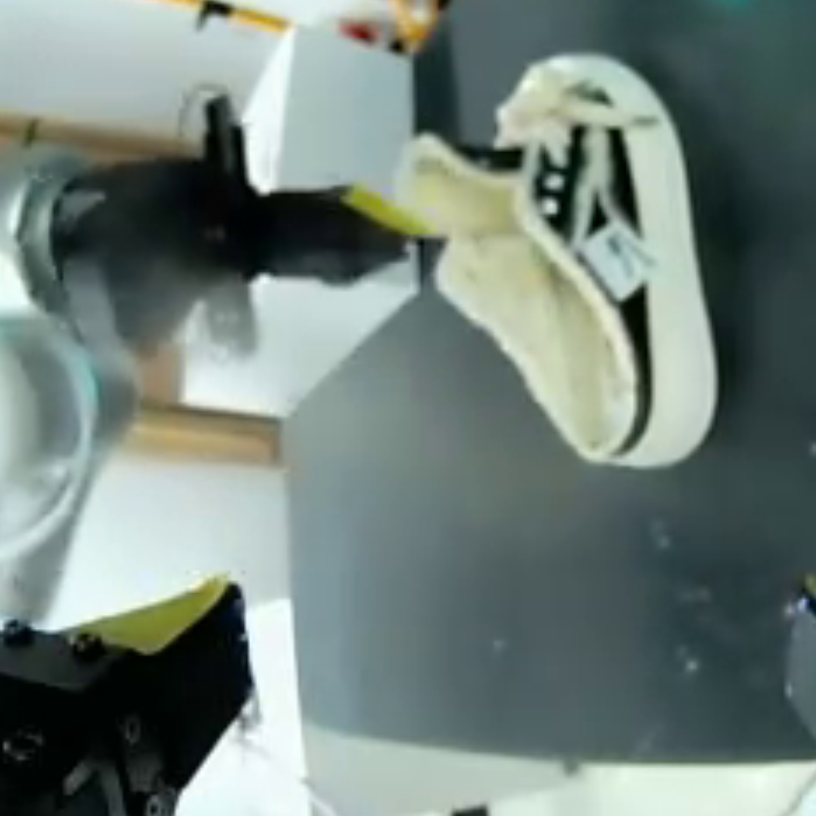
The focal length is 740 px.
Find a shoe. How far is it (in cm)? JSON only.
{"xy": [572, 267], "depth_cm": 34.4}
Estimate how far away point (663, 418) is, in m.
0.347
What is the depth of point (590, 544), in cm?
41.9
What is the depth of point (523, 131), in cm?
39.9
